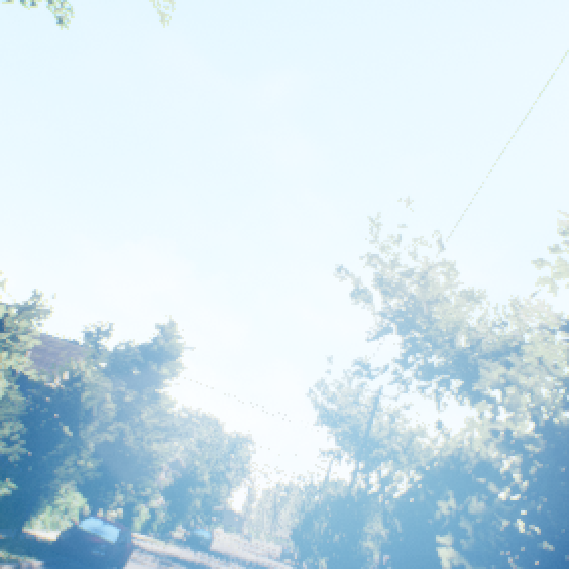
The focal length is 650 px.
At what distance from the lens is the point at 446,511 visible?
36.9 ft

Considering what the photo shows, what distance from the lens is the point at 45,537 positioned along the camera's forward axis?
25.2 m

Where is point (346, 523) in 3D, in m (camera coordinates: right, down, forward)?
(2.89, 11.13, 28.73)

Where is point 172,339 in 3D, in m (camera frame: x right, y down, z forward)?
(-7.60, 4.08, 44.69)

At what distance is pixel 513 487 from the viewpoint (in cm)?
491

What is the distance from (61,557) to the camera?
21.6 meters

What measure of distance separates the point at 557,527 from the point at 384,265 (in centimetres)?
2609

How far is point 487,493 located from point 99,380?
13618 millimetres

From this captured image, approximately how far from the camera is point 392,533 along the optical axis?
12160 mm

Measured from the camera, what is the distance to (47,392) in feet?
68.2

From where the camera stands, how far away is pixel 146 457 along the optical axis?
26637 millimetres

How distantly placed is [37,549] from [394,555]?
14.5 m

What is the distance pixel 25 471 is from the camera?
67.5 ft

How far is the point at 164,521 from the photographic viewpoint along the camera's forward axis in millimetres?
54028

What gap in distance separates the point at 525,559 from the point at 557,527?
2.21 feet

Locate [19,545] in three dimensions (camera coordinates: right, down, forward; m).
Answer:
(-8.70, 8.72, 20.94)
